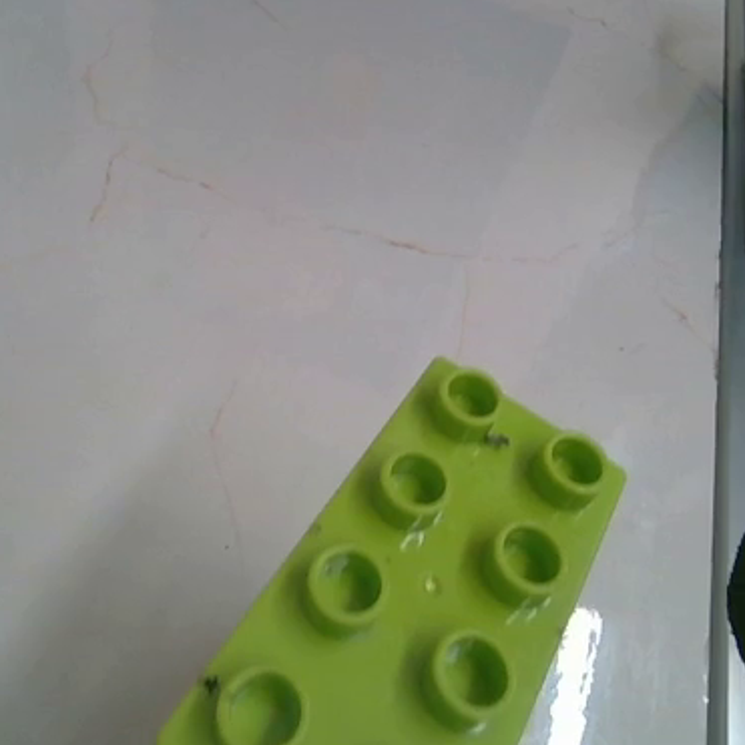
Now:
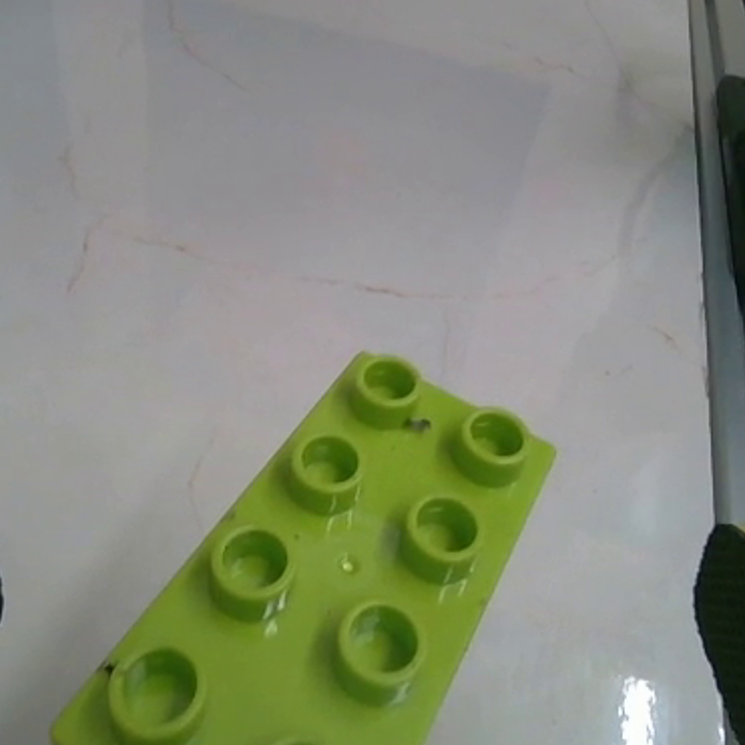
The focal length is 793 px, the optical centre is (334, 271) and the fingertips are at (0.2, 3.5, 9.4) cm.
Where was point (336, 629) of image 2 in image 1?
[429, 656]
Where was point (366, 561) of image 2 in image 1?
[448, 581]
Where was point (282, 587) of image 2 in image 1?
[377, 612]
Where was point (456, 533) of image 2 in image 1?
[534, 558]
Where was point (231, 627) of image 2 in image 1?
[323, 644]
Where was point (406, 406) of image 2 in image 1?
[488, 424]
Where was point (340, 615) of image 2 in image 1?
[432, 642]
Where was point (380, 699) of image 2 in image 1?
[462, 727]
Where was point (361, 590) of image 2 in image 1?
[445, 613]
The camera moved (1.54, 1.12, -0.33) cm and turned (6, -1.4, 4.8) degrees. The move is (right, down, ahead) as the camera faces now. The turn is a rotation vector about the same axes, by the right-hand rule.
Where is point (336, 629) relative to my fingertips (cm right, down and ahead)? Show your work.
In image 1: (429, 656)
Lens distortion: small
Without the rotation = (429, 656) rotated by (-6, 1.4, -4.8) degrees = (492, 755)
Disparity in x = 492 − 336 = 156 px
Pixels from centre = 492 − 334 = 158 px
Depth = (focal length × move right − pixels from centre × move ahead) / disparity = (793 × 1.54 − 158 × (-0.33)) / 156 = (1221.22 − (-52.14)) / 156 = 1273.36 / 156 = 8.2 cm
Right of the camera = (x − centre x) × depth / focal length = (336 − 334) × 8.2 / 793 = 0.0 cm
Down from the camera = (y − centre y) × depth / focal length = (629 − 271) × 8.2 / 793 = 3.7 cm
From the fingertips = (right, down, depth) − fingertips = (0.0, 3.7, 8.2) − (0.2, 3.5, 9.4) = (-0.2, 0.2, -1.2) cm
Between the fingers? yes
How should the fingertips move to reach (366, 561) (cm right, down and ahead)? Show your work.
In image 1: (448, 581)
Lens distortion: small
Without the rotation = (448, 581) rotated by (-6, 1.4, -4.8) degrees = (504, 670)
Disparity in x = 504 − 366 = 138 px
Pixels from centre = 504 − 334 = 170 px
Depth = (focal length × move right − pixels from centre × move ahead) / disparity = (793 × 1.54 − 170 × (-0.33)) / 138 = (1221.22 − (-56.1)) / 138 = 1277.32 / 138 = 9.3 cm
Right of the camera = (x − centre x) × depth / focal length = (366 − 334) × 9.3 / 793 = 0.4 cm
Down from the camera = (y − centre y) × depth / focal length = (561 − 271) × 9.3 / 793 = 3.4 cm
From the fingertips = (right, down, depth) − fingertips = (0.4, 3.4, 9.3) − (0.2, 3.5, 9.4) = (0.2, -0.1, -0.1) cm
Between the fingers? yes
